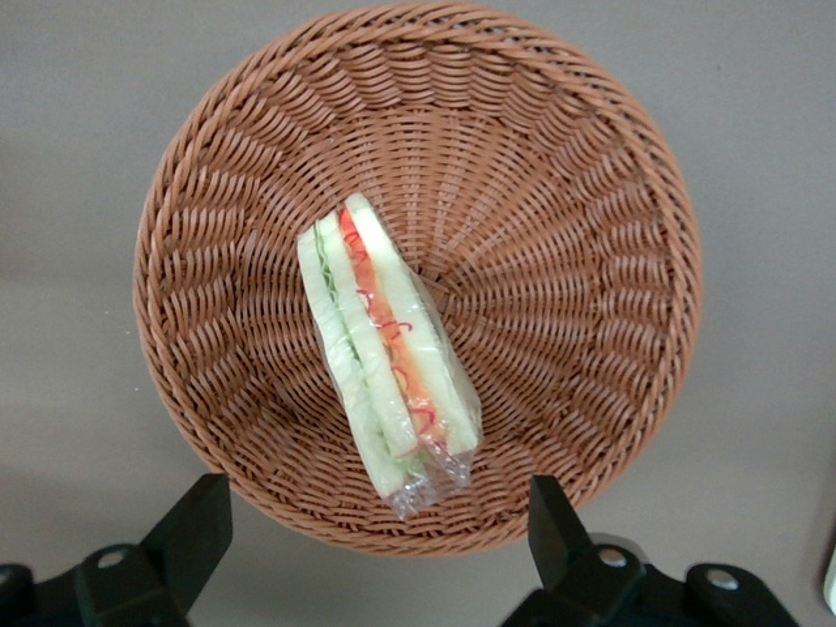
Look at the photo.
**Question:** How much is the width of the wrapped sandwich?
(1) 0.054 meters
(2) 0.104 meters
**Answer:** 1

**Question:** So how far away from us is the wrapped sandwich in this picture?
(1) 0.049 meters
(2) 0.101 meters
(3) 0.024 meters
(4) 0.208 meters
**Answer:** 4

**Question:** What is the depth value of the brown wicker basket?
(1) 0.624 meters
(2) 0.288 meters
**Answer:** 2

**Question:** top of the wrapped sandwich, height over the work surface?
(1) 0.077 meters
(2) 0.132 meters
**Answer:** 2

